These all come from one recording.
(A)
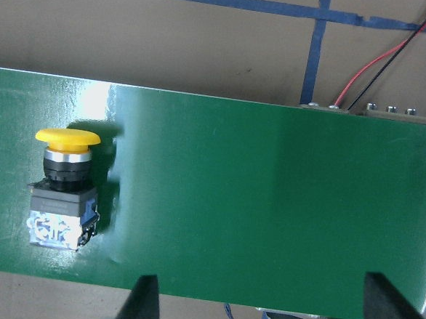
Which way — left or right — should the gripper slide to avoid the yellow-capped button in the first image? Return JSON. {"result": "right"}
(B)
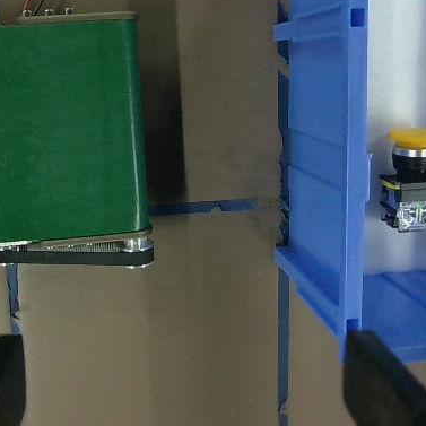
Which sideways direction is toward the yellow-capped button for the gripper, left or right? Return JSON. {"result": "right"}
